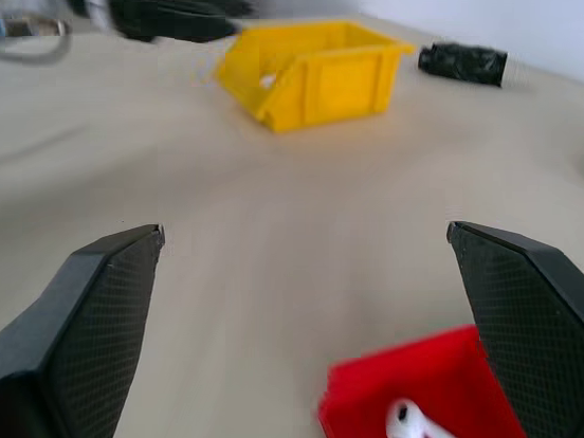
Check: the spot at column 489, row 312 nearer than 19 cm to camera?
Yes

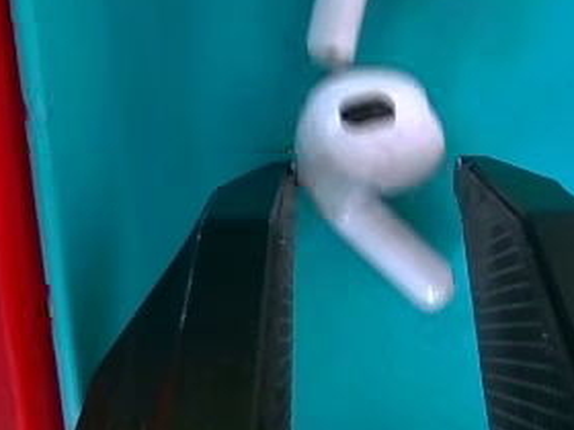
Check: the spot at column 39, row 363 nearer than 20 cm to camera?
Yes

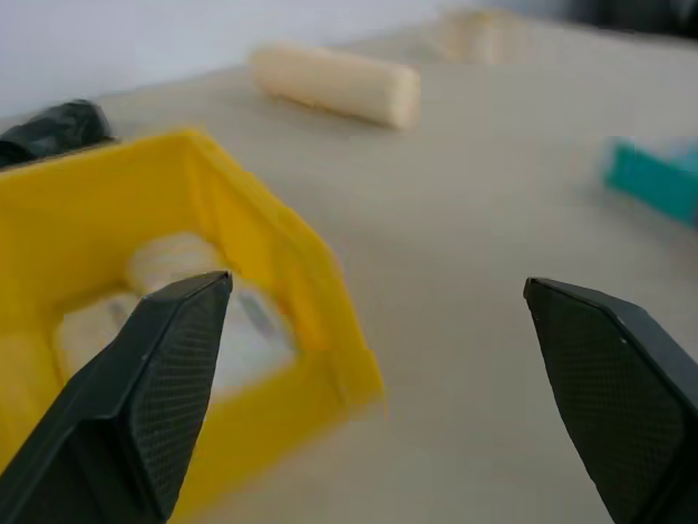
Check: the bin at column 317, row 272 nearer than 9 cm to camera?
No

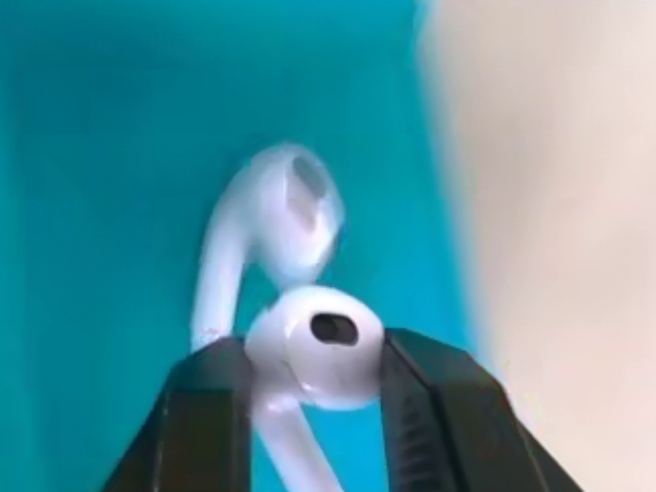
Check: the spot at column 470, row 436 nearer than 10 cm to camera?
Yes

